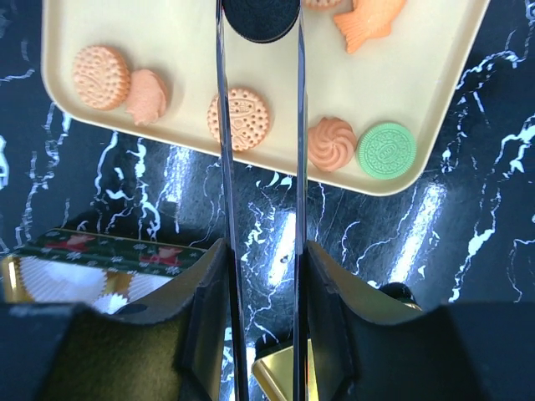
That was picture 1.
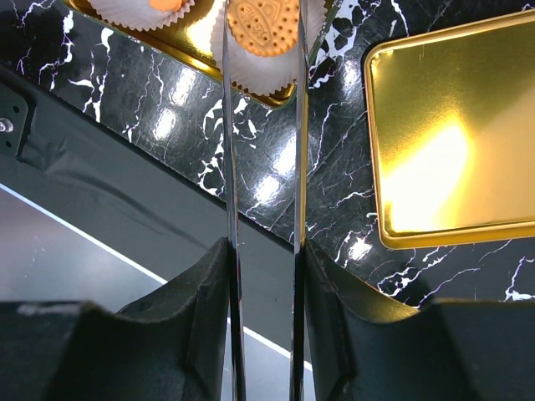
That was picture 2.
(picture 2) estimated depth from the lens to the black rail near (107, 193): 331 millimeters
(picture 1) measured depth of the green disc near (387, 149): 253 millimeters
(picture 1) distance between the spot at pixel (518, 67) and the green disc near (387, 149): 112 millimeters
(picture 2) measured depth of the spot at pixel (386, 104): 258 millimeters
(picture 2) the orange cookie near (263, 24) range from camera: 193 millimeters
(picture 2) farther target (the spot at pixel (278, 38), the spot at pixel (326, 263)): the spot at pixel (278, 38)
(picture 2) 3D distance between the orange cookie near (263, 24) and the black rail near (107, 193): 233 millimeters
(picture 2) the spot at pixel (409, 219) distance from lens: 298 millimeters
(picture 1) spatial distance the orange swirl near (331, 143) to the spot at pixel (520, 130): 150 millimeters
